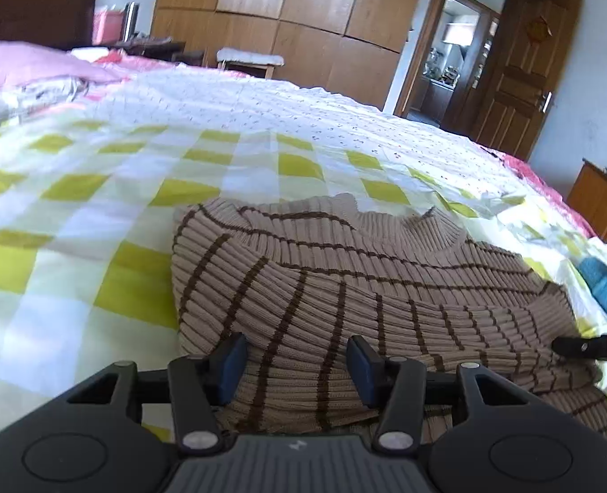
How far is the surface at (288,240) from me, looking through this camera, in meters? 0.244
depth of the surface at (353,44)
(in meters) 1.875
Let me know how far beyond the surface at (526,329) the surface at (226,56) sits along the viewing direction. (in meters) 1.361
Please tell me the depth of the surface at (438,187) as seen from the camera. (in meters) 0.526
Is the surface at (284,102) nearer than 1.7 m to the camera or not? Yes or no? yes
